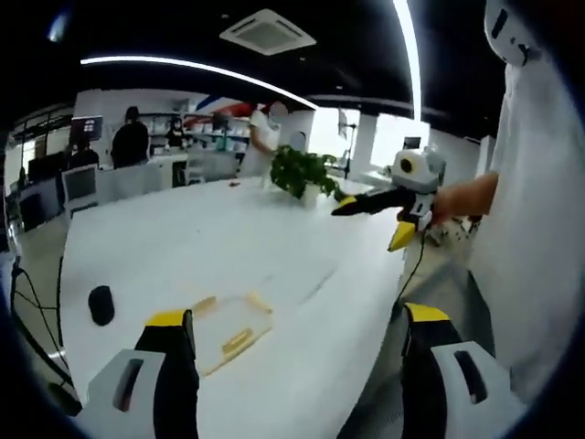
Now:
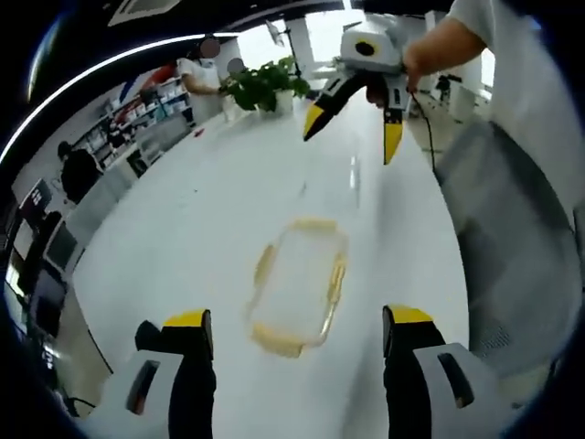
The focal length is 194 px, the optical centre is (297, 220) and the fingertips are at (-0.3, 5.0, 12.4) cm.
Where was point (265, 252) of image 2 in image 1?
[207, 299]
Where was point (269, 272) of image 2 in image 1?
[204, 315]
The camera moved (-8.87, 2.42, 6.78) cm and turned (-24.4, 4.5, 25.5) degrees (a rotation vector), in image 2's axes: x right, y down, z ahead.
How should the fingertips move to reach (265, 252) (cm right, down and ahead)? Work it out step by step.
Same point in image 1: (207, 299)
Lens distortion: too large to triangulate
Depth by eye ≈ 25.7 cm
Right of the camera ≈ -4.3 cm
Down from the camera ≈ 4.4 cm
From the fingertips = (right, down, depth) - fingertips = (-4.3, 4.4, 25.7) - (-0.3, 5.0, 12.4) = (-4.0, -0.6, 13.3) cm
Would closing now pinch that exact spot? no
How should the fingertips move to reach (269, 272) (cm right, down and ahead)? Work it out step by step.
Same point in image 1: (204, 315)
Lens distortion: too large to triangulate
Depth by eye ≈ 27.3 cm
Right of the camera ≈ -4.1 cm
Down from the camera ≈ 7.5 cm
From the fingertips = (right, down, depth) - fingertips = (-4.1, 7.5, 27.3) - (-0.3, 5.0, 12.4) = (-3.8, 2.5, 14.9) cm
Would closing now pinch that exact spot? no
